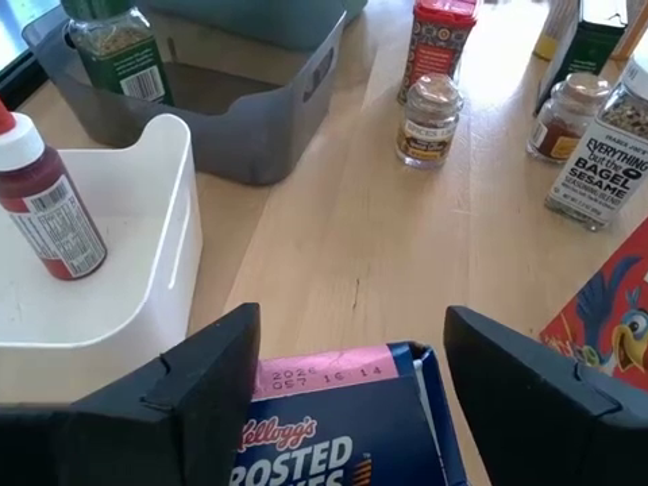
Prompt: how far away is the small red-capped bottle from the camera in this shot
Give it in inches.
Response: 8.0

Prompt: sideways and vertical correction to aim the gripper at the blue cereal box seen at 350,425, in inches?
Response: left by 0.1 and down by 0.5

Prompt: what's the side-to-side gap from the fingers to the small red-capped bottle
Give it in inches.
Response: left by 5.7

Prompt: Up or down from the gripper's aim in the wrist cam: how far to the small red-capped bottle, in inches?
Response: up by 0.7

